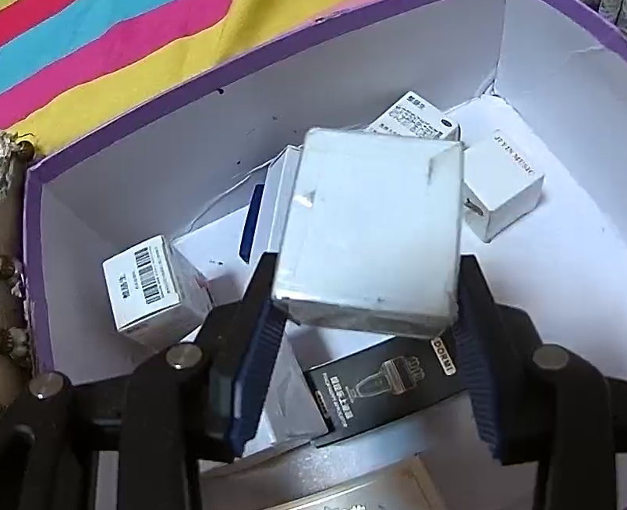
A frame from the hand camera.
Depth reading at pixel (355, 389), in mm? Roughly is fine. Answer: about 215 millimetres
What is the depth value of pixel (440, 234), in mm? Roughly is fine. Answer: about 102 millimetres
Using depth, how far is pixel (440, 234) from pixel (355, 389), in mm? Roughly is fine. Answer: about 131 millimetres
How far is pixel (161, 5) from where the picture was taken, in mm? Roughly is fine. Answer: about 252 millimetres
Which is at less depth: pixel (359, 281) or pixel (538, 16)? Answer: pixel (359, 281)
